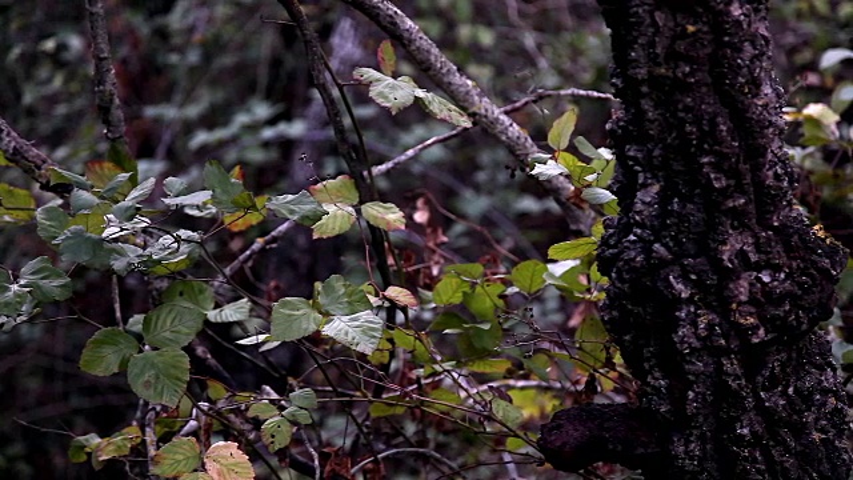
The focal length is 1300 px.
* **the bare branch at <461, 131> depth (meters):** 1.535
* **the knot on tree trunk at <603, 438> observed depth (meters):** 1.155
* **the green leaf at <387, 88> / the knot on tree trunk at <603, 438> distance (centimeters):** 38.2
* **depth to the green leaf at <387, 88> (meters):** 1.237
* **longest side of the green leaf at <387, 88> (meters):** 0.063
